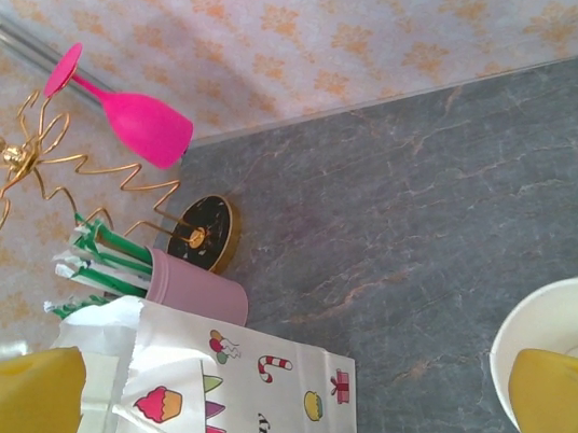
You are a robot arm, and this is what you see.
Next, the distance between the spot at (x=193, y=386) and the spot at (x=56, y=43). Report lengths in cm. 67.3 centimeters.
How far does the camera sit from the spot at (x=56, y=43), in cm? 70.3 centimeters.
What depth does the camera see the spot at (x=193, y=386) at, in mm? 272 millimeters.
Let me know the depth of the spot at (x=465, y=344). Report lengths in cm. 39.3 centimeters.
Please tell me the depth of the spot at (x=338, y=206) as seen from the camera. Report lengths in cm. 55.9 centimeters.
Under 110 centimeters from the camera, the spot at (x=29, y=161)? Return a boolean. True
